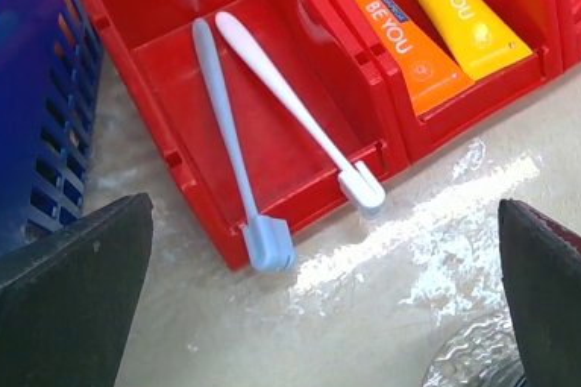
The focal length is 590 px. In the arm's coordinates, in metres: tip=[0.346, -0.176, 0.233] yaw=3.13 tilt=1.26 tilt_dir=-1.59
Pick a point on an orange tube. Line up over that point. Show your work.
Orange tube: pixel (434, 79)
Going straight down, the gripper lands at: (321, 305)
Gap right in the picture ≈ 0.065 m
Gap up in the picture ≈ 0.126 m
Picture right, in the arm's axes = (cos(yaw), sin(yaw)) = (cos(3.13), sin(3.13)) = (-1.000, 0.012)
Picture up, in the arm's axes = (-sin(yaw), cos(yaw)) = (-0.012, -1.000)
Move = gap right * picture right + gap up * picture up = 0.065 * (-1.000, 0.012) + 0.126 * (-0.012, -1.000) = (-0.067, -0.125) m
Goal = tip + move = (0.346, -0.176) + (-0.067, -0.125) = (0.279, -0.301) m
Length of the move = sqrt((-0.067)^2 + (-0.125)^2) = 0.142 m
Already lined up (within 0.02 m)? 0.142 >= 0.02, so no
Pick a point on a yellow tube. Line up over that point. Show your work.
Yellow tube: pixel (483, 44)
Going straight down, the gripper lands at: (321, 305)
Gap right in the picture ≈ 0.097 m
Gap up in the picture ≈ 0.151 m
Picture right, in the arm's axes = (cos(yaw), sin(yaw)) = (cos(3.13), sin(3.13)) = (-1.000, 0.012)
Picture up, in the arm's axes = (-sin(yaw), cos(yaw)) = (-0.012, -1.000)
Move = gap right * picture right + gap up * picture up = 0.097 * (-1.000, 0.012) + 0.151 * (-0.012, -1.000) = (-0.099, -0.150) m
Goal = tip + move = (0.346, -0.176) + (-0.099, -0.150) = (0.247, -0.326) m
Length of the move = sqrt((-0.099)^2 + (-0.150)^2) = 0.180 m
Already lined up (within 0.02 m)? 0.180 >= 0.02, so no
